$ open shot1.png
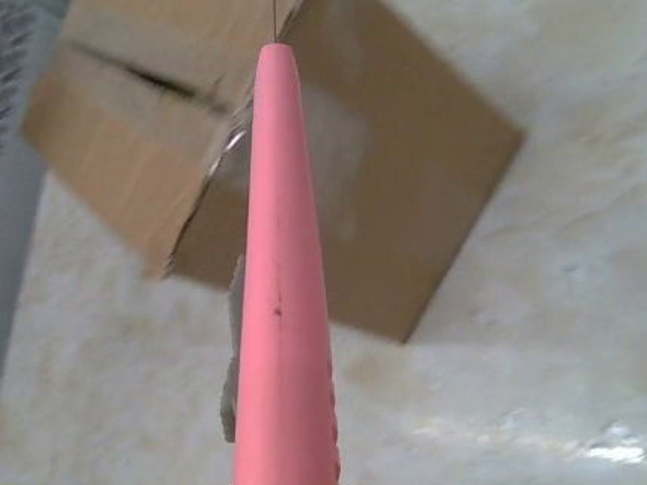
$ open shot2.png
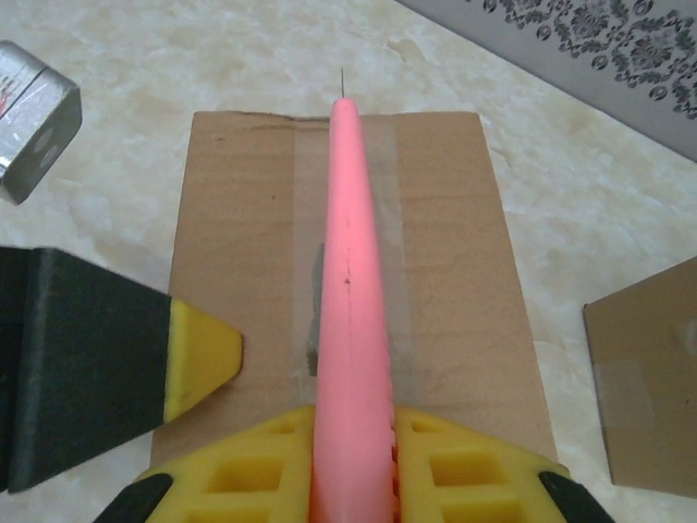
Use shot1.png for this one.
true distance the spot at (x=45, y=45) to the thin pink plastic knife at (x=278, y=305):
93.6 centimetres
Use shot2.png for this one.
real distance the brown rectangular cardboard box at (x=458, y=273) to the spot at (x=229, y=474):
12.4 centimetres
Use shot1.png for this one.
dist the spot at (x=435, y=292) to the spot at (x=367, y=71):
14.0 centimetres
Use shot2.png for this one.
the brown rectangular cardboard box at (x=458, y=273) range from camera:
17.2 centimetres
